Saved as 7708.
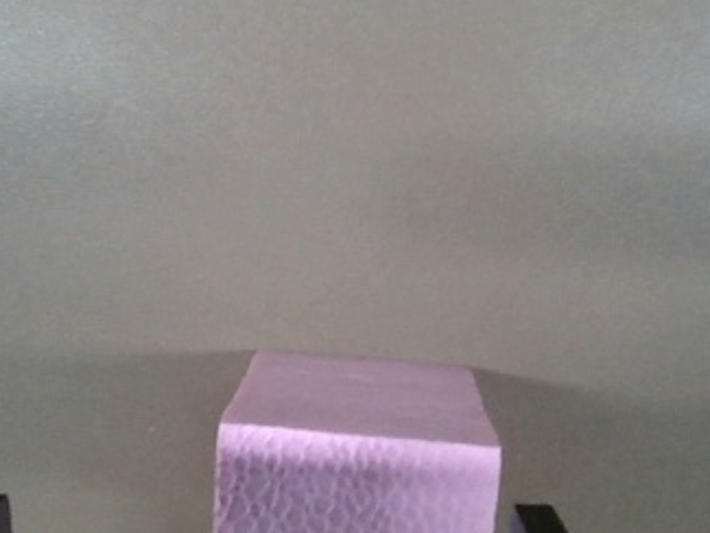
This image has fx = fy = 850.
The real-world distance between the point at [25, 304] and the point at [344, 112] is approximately 0.106 metres.
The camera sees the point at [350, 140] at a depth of 0.228 metres.
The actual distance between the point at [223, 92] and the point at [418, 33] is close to 0.055 metres.
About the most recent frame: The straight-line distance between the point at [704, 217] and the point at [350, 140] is 0.096 metres.
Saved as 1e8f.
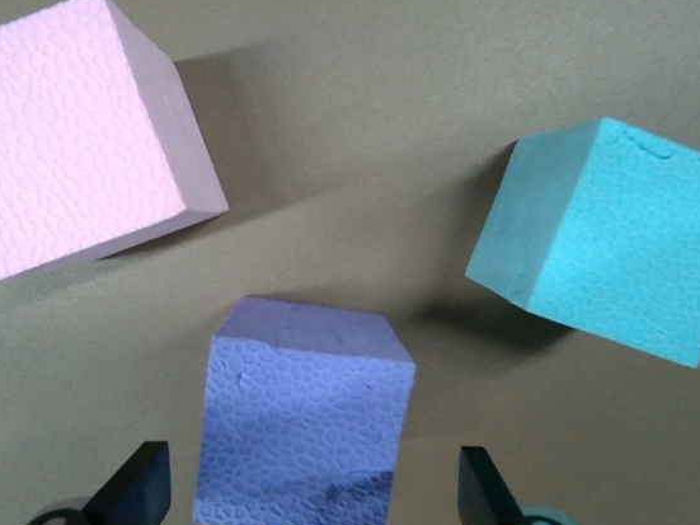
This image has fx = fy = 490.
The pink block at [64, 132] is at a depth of 0.128 metres.
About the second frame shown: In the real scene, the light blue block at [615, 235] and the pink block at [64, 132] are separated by 0.154 metres, point to point.
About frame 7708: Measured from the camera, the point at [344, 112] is 0.227 metres away.
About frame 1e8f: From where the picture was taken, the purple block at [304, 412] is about 0.140 metres away.
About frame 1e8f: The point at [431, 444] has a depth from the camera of 0.210 metres.
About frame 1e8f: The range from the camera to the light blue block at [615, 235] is 0.142 metres.
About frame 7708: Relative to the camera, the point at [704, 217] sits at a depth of 0.228 metres.
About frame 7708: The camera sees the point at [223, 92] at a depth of 0.228 metres.
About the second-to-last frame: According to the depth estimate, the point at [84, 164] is 0.232 metres from the camera.
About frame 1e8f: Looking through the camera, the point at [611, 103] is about 0.196 metres away.
